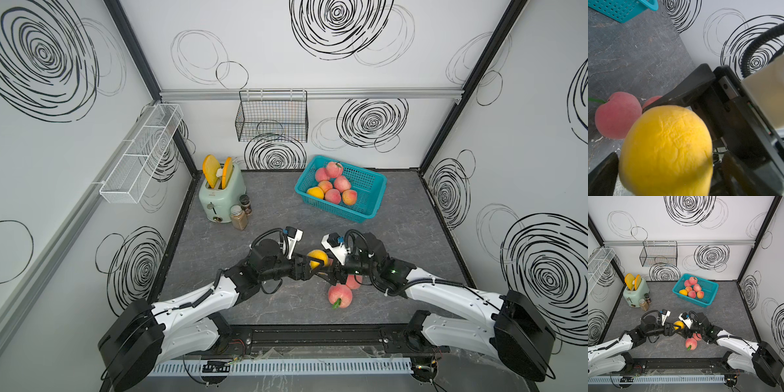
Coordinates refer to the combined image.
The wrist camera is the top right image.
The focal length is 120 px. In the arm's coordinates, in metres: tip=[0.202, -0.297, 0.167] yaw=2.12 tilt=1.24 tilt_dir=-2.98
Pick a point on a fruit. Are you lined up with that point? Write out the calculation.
Fruit: at (666, 151)
Where the gripper would land if lowered vertically: (591, 166)
Gap right in the picture ≈ -0.020 m (measured in the arm's xy plane; from this camera angle, the point appears right of the landing spot)
Gap up in the picture ≈ 0.000 m
Picture right, in the arm's axes = (cos(yaw), sin(yaw)) = (cos(2.12), sin(2.12)) = (-0.522, 0.853)
Picture up, in the arm's axes = (-sin(yaw), cos(yaw)) = (-0.853, -0.522)
Move = gap right * picture right + gap up * picture up = -0.020 * (-0.522, 0.853) + 0.000 * (-0.853, -0.522) = (0.010, -0.017) m
Goal = tip + move = (0.202, -0.297) + (0.010, -0.017) = (0.212, -0.314) m
Distance to move = sqrt(0.010^2 + (-0.017)^2) = 0.01972 m
Lined up (within 0.02 m)? 0.01972 < 0.02, so yes
